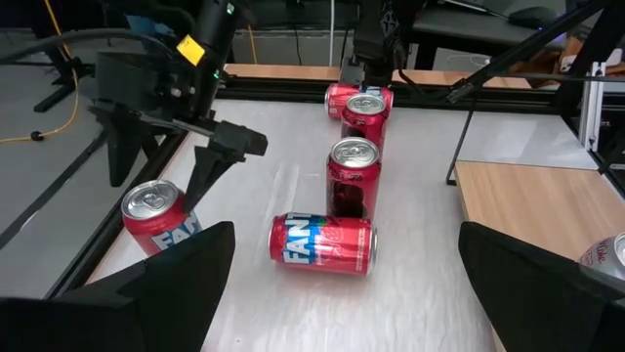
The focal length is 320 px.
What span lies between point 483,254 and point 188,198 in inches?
10.73

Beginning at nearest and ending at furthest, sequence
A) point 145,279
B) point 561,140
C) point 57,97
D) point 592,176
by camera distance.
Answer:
point 145,279, point 592,176, point 561,140, point 57,97

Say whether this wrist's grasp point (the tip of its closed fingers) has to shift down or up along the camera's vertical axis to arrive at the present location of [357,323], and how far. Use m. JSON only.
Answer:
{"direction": "down", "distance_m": 0.139}

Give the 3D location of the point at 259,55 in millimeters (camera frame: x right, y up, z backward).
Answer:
(-482, 1064, -2716)

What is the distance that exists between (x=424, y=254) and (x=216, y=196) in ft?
1.020

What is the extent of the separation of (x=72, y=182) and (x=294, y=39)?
2154 mm

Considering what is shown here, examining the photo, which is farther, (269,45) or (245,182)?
(269,45)

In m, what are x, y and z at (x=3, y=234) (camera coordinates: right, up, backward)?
(-1.434, -0.254, -1.441)

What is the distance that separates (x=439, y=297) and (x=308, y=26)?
3.234 m

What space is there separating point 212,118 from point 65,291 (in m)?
0.277

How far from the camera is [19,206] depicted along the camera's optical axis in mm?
1576

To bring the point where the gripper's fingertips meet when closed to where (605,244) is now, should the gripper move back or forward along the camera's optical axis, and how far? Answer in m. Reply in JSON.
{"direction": "forward", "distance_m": 0.116}

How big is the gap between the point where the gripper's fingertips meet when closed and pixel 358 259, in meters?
0.249

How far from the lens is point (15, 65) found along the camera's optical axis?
274.3cm

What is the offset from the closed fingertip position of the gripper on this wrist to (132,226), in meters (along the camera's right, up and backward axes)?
(-0.188, -0.027, -0.196)

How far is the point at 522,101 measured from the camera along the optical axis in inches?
25.17

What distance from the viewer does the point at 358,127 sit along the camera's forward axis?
1.414ft

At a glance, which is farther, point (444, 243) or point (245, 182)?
point (245, 182)

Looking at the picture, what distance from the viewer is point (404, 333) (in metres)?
0.336

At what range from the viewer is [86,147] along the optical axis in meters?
1.905

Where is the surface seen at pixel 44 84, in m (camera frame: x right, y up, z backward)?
(-2.148, 0.747, -2.480)

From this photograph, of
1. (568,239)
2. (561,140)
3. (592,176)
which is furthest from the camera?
(561,140)

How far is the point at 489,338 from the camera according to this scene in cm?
33.0

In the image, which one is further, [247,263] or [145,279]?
[247,263]

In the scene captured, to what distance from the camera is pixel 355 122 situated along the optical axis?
430 millimetres

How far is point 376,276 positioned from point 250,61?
2.440 metres

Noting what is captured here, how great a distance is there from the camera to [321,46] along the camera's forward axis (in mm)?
2832
